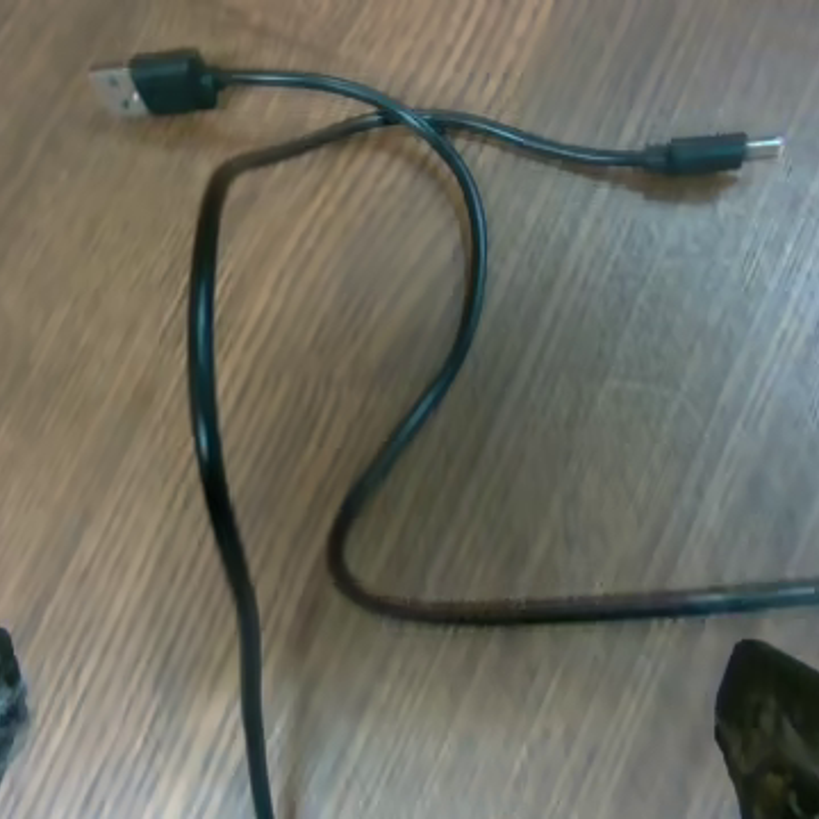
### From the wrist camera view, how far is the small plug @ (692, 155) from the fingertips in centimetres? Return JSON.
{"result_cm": 13.6}

